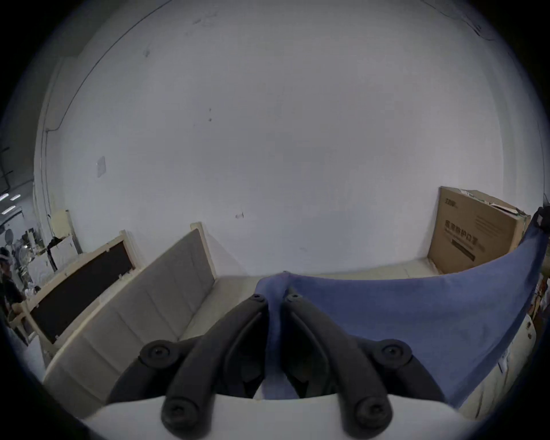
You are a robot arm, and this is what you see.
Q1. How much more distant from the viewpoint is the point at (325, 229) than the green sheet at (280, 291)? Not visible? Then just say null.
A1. null

